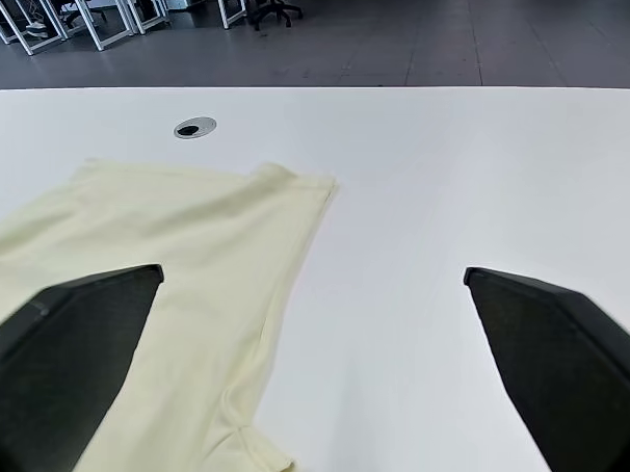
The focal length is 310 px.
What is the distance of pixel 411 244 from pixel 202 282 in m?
0.171

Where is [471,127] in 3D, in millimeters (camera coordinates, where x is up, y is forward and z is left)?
(127, 377, -183)

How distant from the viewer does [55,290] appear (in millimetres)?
64

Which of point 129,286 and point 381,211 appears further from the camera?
point 381,211

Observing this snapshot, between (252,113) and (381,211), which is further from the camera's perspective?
(252,113)

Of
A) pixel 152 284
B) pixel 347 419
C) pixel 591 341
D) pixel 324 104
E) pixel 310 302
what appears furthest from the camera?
pixel 324 104

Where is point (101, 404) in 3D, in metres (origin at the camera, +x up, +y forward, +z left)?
(-0.037, 0.068, 0.047)

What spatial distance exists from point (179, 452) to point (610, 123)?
0.508 metres

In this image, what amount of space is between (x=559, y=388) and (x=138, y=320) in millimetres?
100

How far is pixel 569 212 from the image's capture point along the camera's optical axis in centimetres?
26.5

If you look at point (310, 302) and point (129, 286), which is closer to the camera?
point (129, 286)

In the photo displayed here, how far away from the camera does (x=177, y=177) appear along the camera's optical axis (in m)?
0.363

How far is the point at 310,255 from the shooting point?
260mm

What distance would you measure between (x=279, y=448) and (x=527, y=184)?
0.983 feet

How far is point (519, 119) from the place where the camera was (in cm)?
37.9

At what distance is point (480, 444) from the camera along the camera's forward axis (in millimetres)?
153

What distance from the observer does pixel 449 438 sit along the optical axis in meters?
0.157

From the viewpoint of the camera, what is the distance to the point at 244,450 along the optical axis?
16.2cm

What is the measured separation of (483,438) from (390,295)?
97mm

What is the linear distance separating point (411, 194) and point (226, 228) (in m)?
0.177

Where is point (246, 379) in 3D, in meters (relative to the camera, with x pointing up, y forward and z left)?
(-0.089, 0.190, 0.042)

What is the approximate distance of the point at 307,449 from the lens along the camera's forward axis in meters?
0.159

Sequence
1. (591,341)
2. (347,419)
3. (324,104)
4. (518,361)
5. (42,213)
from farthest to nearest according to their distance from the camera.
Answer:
(324,104), (42,213), (347,419), (518,361), (591,341)
